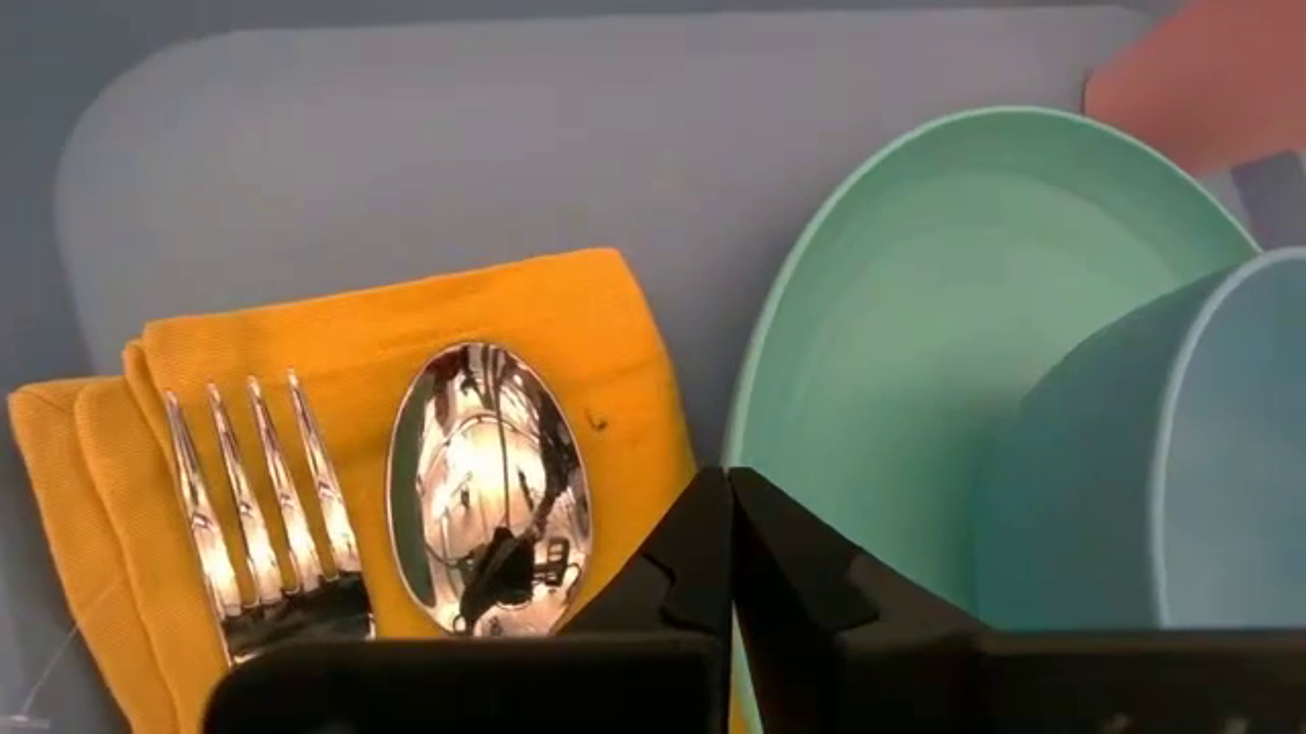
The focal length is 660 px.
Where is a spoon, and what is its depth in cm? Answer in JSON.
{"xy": [484, 480], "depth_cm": 13.2}
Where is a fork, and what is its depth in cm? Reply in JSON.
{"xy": [298, 612], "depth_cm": 11.9}
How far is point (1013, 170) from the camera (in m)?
0.208
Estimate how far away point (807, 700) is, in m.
0.066
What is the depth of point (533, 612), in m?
0.132
